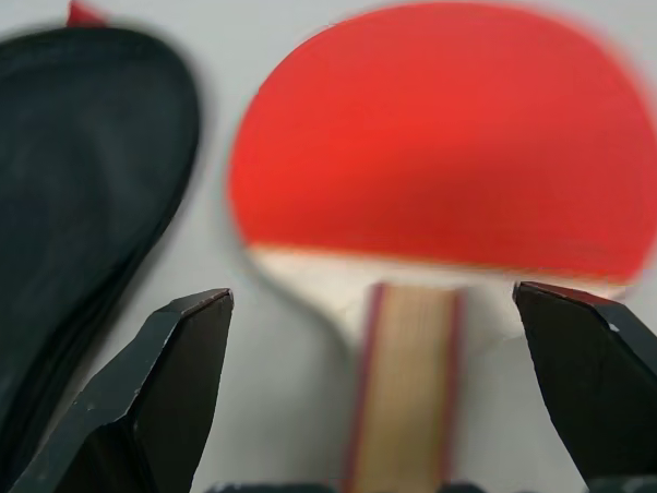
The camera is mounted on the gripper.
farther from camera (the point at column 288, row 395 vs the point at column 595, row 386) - The point at column 288, row 395
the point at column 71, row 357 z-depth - 14 cm
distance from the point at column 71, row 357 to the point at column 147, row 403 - 10 cm
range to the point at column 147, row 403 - 6 cm
